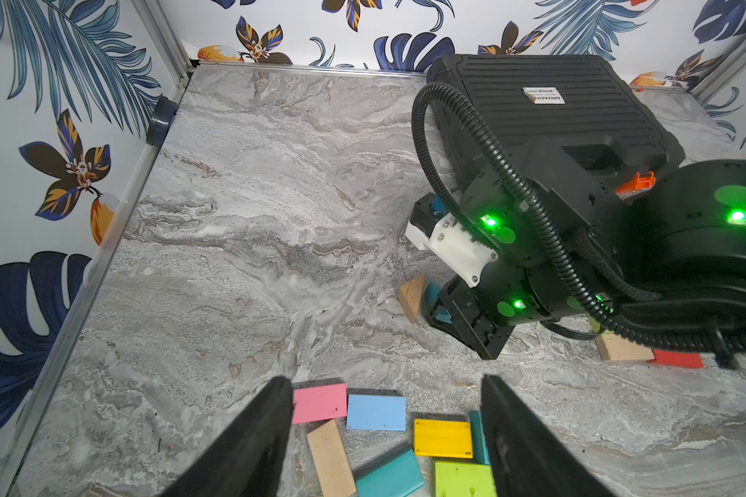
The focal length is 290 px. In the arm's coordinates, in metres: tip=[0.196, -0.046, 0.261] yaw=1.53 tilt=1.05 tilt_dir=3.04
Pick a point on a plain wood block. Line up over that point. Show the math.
Plain wood block: at (331, 463)
Going straight down, the gripper lands at: (360, 416)
Error right in the image ≈ -0.026 m
Error up in the image ≈ -0.036 m
Image right, in the arm's axes = (cos(yaw), sin(yaw)) = (cos(1.53), sin(1.53)) = (0.041, 0.999)
Image up, in the arm's axes = (-sin(yaw), cos(yaw)) = (-0.999, 0.041)
Move = error right × image right + error up × image up = -0.026 × (0.041, 0.999) + (-0.036) × (-0.999, 0.041) = (0.035, -0.027) m
Target = tip + move = (0.196, -0.046) + (0.035, -0.027) = (0.231, -0.073) m
Distance to move = √(0.035² + (-0.027)²) = 0.044 m
Lined up to begin with (within 0.02 m)? 0.044 ≥ 0.02, so no
